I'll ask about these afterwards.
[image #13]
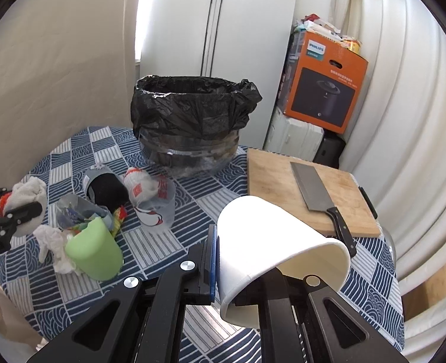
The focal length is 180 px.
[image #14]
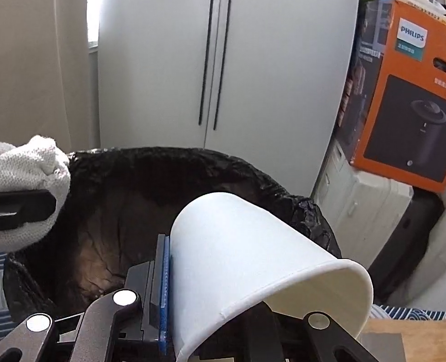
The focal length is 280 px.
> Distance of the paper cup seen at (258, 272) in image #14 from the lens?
7.4 centimetres
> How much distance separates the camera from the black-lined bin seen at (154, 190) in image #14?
31.8 centimetres
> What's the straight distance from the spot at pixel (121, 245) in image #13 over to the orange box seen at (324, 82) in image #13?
110.3 centimetres
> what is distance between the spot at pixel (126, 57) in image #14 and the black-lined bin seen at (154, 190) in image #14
89.0 centimetres
